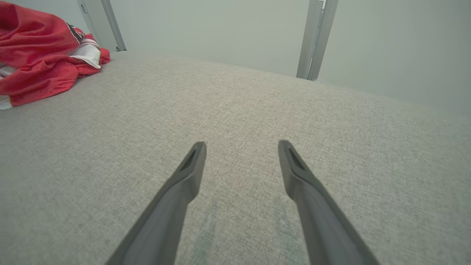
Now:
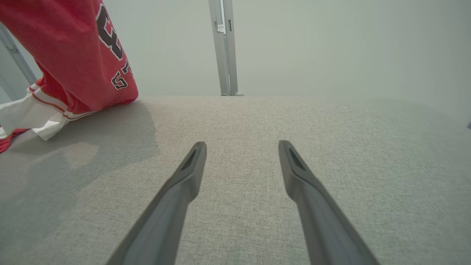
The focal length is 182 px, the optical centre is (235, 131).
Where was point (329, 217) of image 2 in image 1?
on the gripper
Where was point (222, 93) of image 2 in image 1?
[297, 78]
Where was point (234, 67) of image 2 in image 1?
[323, 48]
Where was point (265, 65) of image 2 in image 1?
[367, 53]
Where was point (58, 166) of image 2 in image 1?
[108, 125]
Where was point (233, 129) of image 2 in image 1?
[341, 136]
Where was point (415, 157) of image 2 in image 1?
out of view
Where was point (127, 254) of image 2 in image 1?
on the gripper
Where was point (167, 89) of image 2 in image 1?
[236, 62]
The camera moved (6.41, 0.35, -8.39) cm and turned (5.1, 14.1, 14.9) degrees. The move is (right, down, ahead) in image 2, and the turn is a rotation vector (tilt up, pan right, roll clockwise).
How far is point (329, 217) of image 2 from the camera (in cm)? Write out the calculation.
In image 1: it moves with the camera, so can't triangulate
Depth ≈ 6.2 cm
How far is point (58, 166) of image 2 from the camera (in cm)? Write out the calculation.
In image 1: (108, 125)
Lens distortion: too large to triangulate
Depth ≈ 25.3 cm
